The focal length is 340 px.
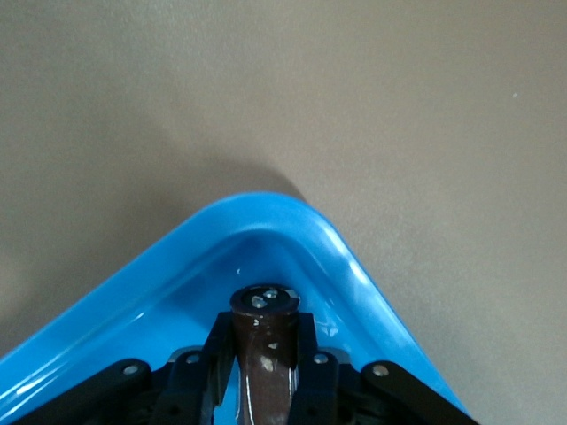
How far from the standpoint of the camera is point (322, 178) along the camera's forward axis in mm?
155

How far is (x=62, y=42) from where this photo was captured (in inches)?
5.32

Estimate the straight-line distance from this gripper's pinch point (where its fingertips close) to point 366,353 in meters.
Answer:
0.051

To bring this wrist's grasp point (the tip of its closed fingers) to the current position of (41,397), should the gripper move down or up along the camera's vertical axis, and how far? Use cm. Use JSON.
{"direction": "down", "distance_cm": 2.6}

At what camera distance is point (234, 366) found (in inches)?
6.31

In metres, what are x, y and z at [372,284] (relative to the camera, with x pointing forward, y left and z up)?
(0.134, -0.034, -0.027)

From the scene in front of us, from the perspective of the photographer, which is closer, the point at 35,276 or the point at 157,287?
the point at 157,287

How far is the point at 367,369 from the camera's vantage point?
4.40 inches

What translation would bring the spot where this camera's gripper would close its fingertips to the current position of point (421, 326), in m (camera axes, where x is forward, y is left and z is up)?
(0.011, -0.080, 0.006)

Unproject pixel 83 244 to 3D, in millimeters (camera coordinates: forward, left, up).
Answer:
(154, 91, -13)

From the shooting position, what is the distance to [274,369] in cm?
13.5

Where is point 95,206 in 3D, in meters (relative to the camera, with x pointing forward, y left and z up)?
(0.150, 0.084, 0.004)

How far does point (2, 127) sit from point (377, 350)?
0.600ft

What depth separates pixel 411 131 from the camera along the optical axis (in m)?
0.153

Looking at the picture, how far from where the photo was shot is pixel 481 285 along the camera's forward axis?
0.566 feet

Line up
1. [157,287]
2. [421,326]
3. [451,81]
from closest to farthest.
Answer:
1. [157,287]
2. [451,81]
3. [421,326]

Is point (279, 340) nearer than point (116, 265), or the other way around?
point (279, 340)

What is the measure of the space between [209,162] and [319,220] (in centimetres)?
5.7

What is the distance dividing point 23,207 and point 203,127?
0.086m

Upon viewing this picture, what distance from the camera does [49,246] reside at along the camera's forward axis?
0.501 feet

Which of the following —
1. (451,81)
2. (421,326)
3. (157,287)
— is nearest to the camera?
(157,287)

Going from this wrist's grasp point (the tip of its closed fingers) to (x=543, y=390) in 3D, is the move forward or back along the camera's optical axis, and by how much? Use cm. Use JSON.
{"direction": "forward", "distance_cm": 2.6}

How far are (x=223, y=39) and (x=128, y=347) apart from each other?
5.74 inches

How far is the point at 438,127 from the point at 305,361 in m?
0.115

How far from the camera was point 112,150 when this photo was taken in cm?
14.6
